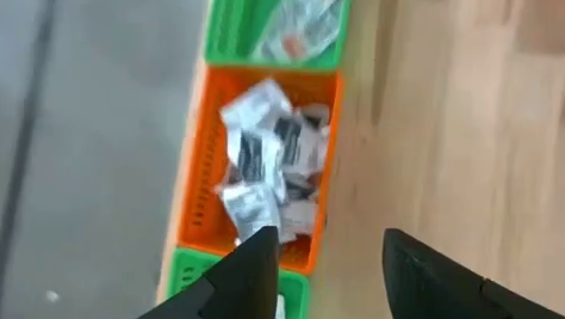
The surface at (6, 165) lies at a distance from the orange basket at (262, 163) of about 172.2 centimeters.
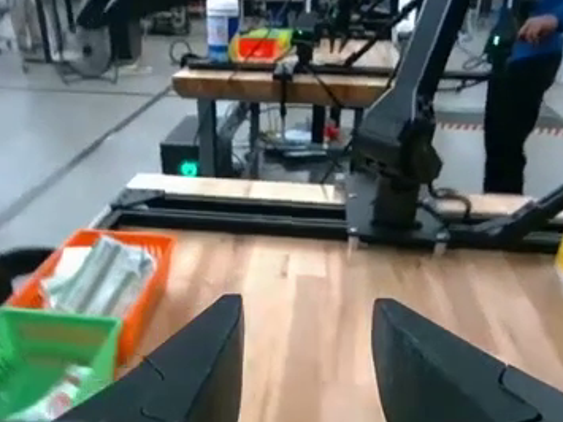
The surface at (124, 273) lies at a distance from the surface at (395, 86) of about 37.5 centimeters.
